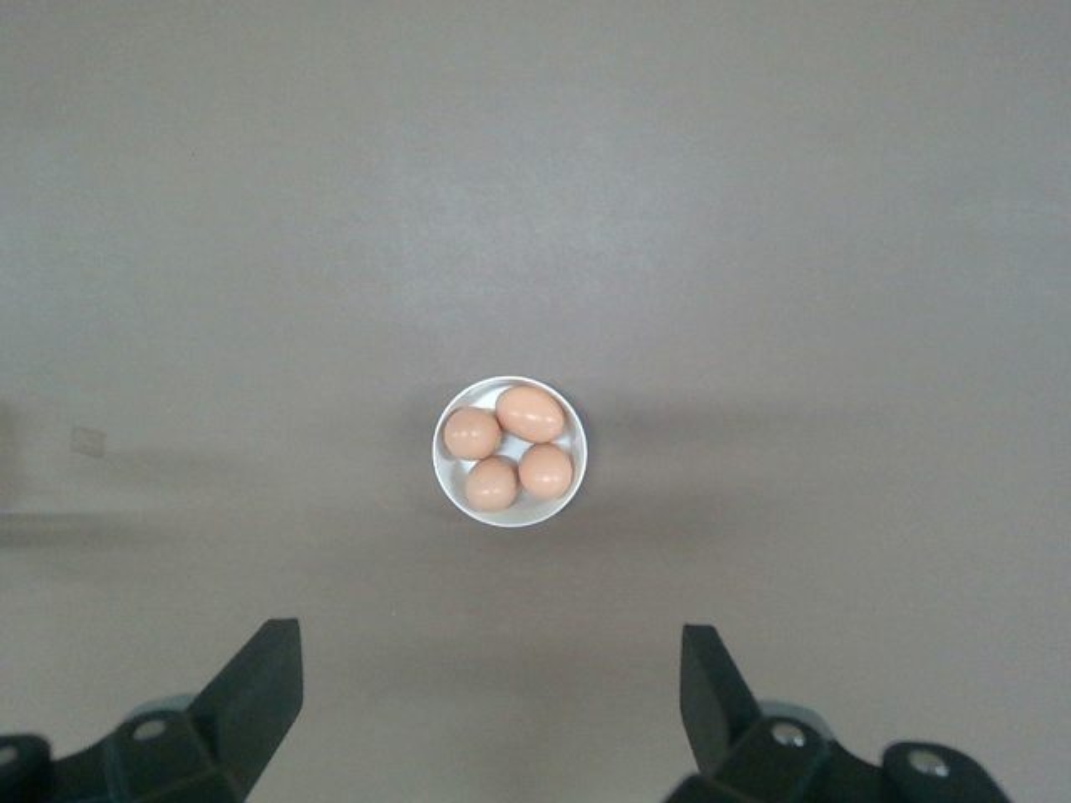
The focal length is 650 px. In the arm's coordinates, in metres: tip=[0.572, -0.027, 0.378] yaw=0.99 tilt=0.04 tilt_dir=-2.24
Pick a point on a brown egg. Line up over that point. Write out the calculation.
Brown egg: pixel (544, 464)
Spot straight below the gripper: (537, 432)
Offset right in the image ~ 0.004 m
Offset up in the image ~ -0.025 m
Image right, in the arm's axes = (cos(yaw), sin(yaw)) = (cos(0.99), sin(0.99)) = (0.549, 0.836)
Image up, in the arm's axes = (-sin(yaw), cos(yaw)) = (-0.836, 0.549)
Move = offset right * image right + offset up * image up = 0.004 * (0.549, 0.836) + (-0.025) * (-0.836, 0.549) = (0.023, -0.010) m
Target = tip + move = (0.572, -0.027) + (0.023, -0.010) = (0.595, -0.037) m
Length of the move = sqrt(0.023**2 + (-0.010)**2) = 0.025 m
Lined up to begin with (within 0.02 m)? 0.025 >= 0.02, so no
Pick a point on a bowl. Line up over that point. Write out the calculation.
Bowl: pixel (526, 511)
Spot straight below the gripper: (537, 432)
Offset right in the image ~ -0.010 m
Offset up in the image ~ -0.064 m
Image right, in the arm's axes = (cos(yaw), sin(yaw)) = (cos(0.99), sin(0.99)) = (0.549, 0.836)
Image up, in the arm's axes = (-sin(yaw), cos(yaw)) = (-0.836, 0.549)
Move = offset right * image right + offset up * image up = -0.010 * (0.549, 0.836) + (-0.064) * (-0.836, 0.549) = (0.048, -0.043) m
Target = tip + move = (0.572, -0.027) + (0.048, -0.043) = (0.620, -0.070) m
Length of the move = sqrt(0.048**2 + (-0.043)**2) = 0.064 m
Lined up to begin with (within 0.02 m)? 0.064 >= 0.02, so no
